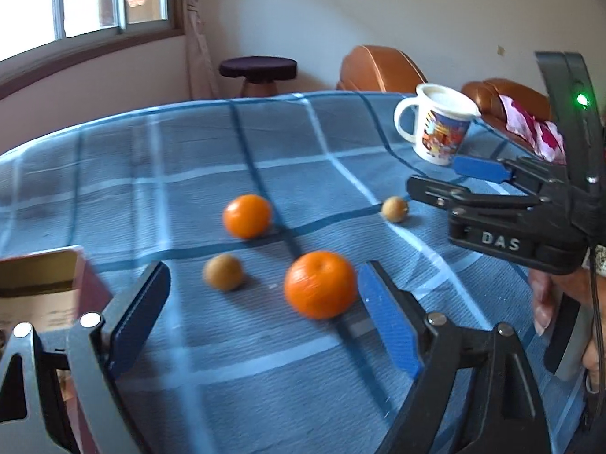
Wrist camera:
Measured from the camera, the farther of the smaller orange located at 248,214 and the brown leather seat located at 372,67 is the brown leather seat.
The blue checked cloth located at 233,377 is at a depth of 13.0 centimeters.
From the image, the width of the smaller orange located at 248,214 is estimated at 4.1 centimeters.
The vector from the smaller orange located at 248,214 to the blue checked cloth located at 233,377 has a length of 12.5 centimeters.
